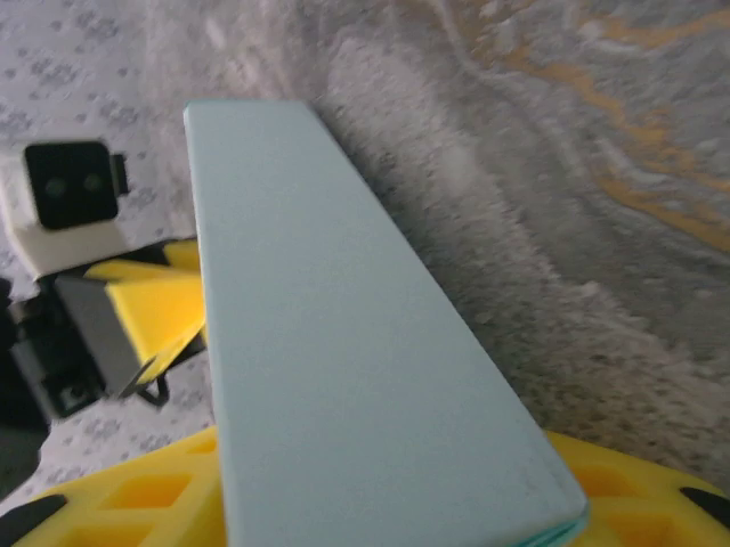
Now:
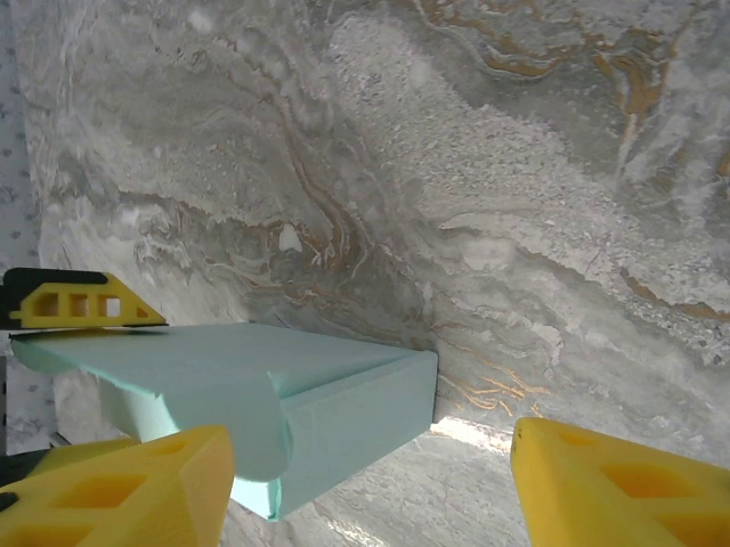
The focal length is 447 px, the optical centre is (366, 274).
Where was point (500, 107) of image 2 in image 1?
[627, 304]
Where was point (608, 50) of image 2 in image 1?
out of view
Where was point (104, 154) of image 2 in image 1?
[187, 175]
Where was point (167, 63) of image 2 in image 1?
[202, 84]
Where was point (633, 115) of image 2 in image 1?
out of view
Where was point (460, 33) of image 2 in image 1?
[531, 95]
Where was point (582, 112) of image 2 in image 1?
out of view
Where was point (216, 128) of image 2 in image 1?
hidden
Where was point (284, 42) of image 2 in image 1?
[283, 73]
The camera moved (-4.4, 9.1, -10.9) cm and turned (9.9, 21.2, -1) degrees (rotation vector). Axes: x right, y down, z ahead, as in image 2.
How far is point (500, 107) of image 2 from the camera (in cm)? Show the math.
Match in image 1: (627, 304)
Lens distortion: small
Corrected for the turn = (627, 304) rotated by (-9.9, -21.2, 1) degrees = (440, 378)
Disparity in y = 378 - 107 = 271 px
Pixels from centre = 378 - 274 = 104 px
Depth = (focal length * move down - pixels from centre * move ahead) / disparity = (447 * 9.1 - 104 * (-10.9)) / 271 = (4067.7 - (-1133.6)) / 271 = 5201.3 / 271 = 19.2 cm
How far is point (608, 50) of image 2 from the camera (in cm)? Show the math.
Match in image 1: out of view, so can't triangulate
Estimated depth ≈ 16.3 cm
